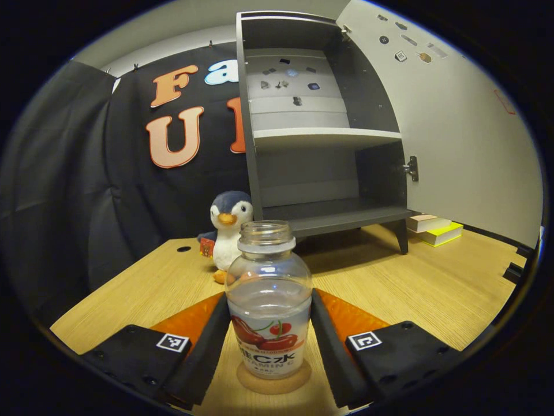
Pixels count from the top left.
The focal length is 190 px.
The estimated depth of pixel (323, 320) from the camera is 9.0 cm.
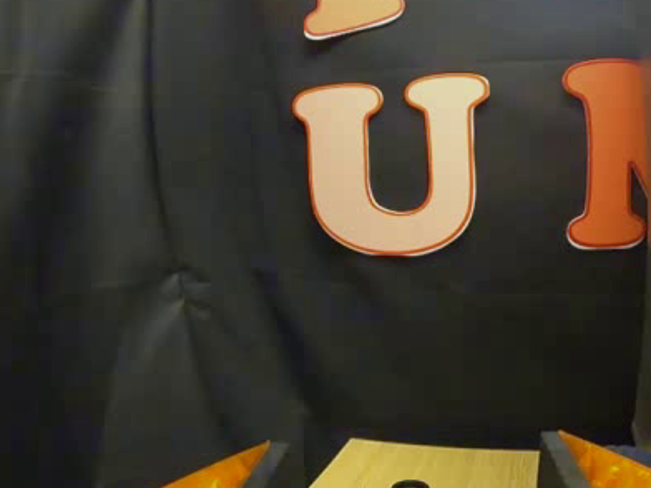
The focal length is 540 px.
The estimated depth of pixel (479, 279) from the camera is 80.6 cm.
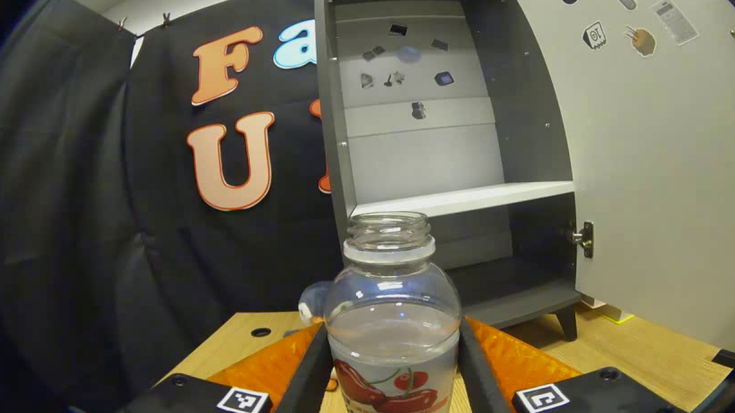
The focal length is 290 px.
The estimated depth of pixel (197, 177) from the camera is 84.5 cm.
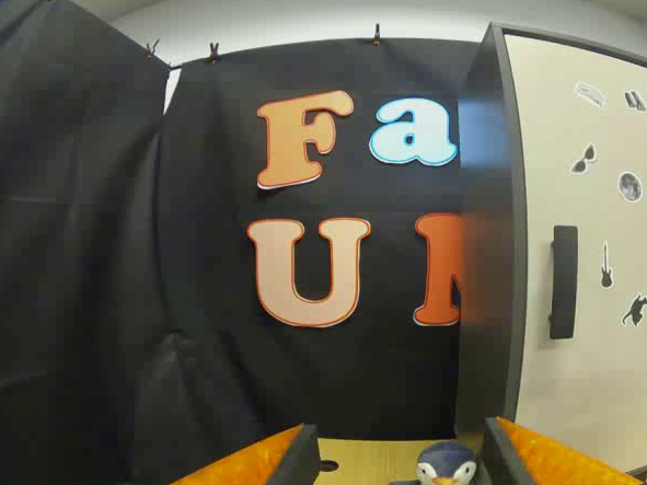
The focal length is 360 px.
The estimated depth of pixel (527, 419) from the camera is 35.0 cm.
